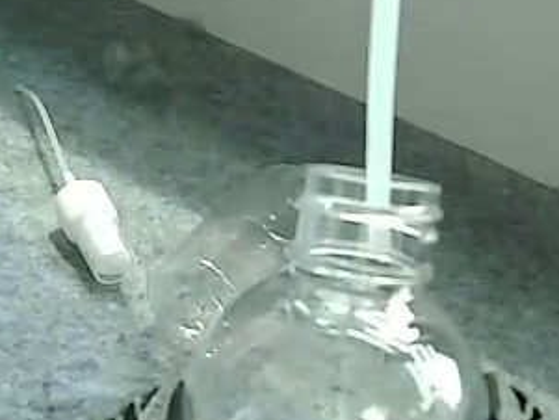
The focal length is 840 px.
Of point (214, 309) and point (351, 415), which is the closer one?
point (351, 415)

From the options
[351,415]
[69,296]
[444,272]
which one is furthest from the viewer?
[444,272]

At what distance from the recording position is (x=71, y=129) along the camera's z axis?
41.9cm

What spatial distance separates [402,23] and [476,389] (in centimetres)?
38.6

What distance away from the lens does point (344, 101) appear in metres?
0.508

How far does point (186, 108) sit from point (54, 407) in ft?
0.707

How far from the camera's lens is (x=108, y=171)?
1.309ft

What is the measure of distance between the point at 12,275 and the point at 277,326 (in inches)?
9.11

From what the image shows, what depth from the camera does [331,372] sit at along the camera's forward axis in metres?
0.119

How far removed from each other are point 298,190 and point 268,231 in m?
0.040

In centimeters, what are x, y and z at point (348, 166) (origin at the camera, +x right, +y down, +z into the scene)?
(3.7, -2.4, 45.1)

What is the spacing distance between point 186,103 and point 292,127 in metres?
0.060

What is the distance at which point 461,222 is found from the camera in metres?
0.436

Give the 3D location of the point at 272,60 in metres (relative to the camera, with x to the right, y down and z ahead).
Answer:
(-0.005, -0.093, 0.528)

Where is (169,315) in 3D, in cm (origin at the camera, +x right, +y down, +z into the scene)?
(-4.4, 4.2, 33.3)

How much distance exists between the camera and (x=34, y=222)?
358 millimetres

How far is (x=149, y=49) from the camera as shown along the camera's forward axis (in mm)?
500

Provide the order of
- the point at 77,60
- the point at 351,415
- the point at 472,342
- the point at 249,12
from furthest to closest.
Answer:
the point at 249,12 → the point at 77,60 → the point at 472,342 → the point at 351,415

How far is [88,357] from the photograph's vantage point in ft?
1.002

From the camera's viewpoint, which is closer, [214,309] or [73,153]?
[214,309]

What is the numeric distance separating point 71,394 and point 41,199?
0.362 feet

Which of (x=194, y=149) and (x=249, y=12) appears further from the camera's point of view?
(x=249, y=12)

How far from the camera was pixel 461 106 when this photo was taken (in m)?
0.488
